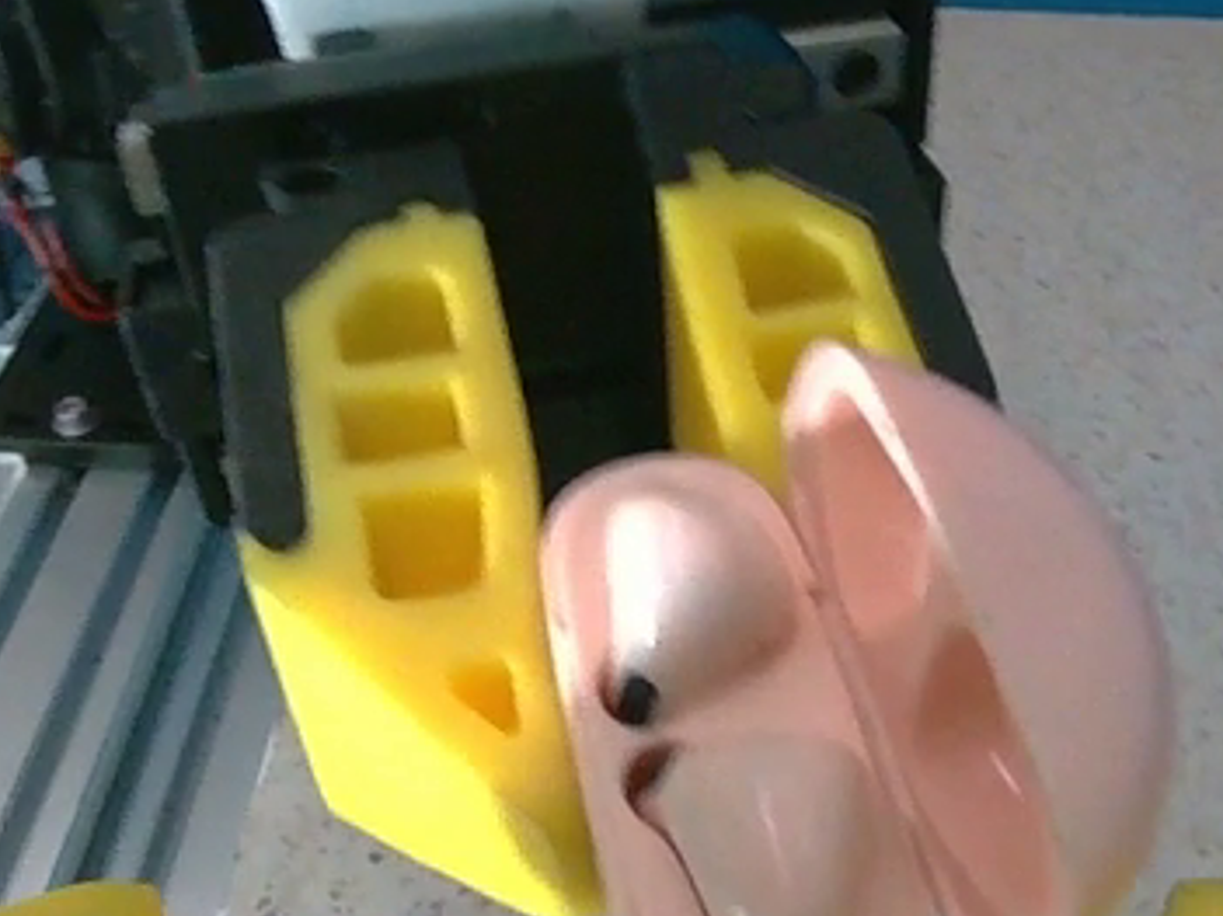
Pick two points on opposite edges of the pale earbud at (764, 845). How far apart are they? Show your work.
True size ≈ 1.3 cm
Endpoints: (696, 889), (869, 779)
Size in pixels = √((869 - 696)² + (889 - 779)²) = 205 px
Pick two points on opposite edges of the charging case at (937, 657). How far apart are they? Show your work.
True size ≈ 4.0 cm
Endpoints: (593, 840), (1126, 558)
Size in pixels = √((1126 - 593)² + (840 - 558)²) = 603 px
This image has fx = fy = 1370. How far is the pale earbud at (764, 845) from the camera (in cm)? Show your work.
Distance = focal length × true size / size in pixels = 1370 × 1.3 / 205 = 8.7 cm
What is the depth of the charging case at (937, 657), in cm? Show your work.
Distance = focal length × true size / size in pixels = 1370 × 4.0 / 603 = 9.1 cm
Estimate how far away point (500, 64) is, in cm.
14.5
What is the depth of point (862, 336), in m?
0.12
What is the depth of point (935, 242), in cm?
13.1
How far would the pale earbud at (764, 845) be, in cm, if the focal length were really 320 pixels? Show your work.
Distance = focal length × true size / size in pixels = 320 × 1.3 / 205 = 2.0 cm
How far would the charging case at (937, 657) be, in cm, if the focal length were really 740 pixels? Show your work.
Distance = focal length × true size / size in pixels = 740 × 4.0 / 603 = 4.9 cm
